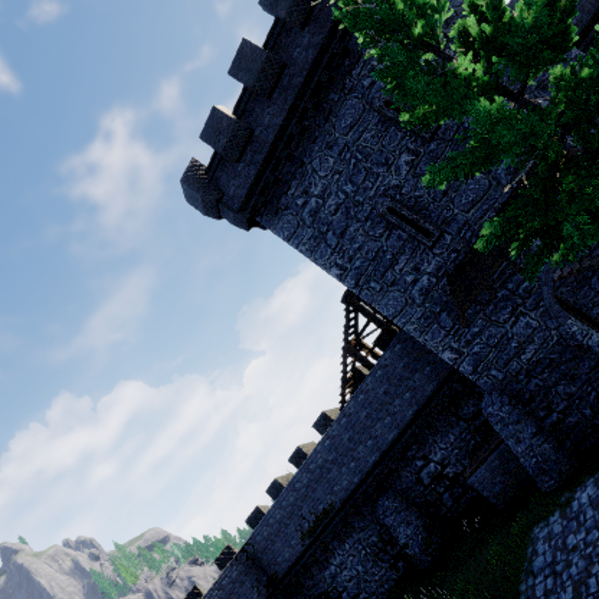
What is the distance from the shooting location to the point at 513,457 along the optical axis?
16.6 m

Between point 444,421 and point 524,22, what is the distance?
675 inches

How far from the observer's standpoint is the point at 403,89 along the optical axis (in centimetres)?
721

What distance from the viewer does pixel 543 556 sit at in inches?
472

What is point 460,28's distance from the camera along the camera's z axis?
25.9 feet

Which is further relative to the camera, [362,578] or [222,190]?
[362,578]

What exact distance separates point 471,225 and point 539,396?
19.1 feet

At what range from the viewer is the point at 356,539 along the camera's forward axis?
2293 cm

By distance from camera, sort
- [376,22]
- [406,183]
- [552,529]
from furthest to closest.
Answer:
[406,183]
[552,529]
[376,22]

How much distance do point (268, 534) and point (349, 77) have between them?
22.2 m

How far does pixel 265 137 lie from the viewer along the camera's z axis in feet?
55.2

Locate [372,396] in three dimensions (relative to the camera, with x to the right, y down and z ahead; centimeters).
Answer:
(328, 428, 2070)

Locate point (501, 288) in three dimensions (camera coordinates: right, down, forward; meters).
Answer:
(6.49, -0.38, 14.70)

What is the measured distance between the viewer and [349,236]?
16.6 metres

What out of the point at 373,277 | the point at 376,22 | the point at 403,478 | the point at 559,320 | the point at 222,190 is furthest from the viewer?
the point at 403,478

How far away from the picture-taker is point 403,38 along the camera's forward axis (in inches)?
267

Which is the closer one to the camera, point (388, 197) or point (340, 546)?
point (388, 197)

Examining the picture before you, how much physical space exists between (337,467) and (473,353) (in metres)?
9.86

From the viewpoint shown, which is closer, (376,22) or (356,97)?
(376,22)

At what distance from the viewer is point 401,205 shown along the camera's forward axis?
1551 cm

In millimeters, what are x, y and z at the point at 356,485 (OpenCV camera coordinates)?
(2683, 8625, 21772)

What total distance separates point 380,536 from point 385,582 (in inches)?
93.6

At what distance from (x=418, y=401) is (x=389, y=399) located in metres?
1.25
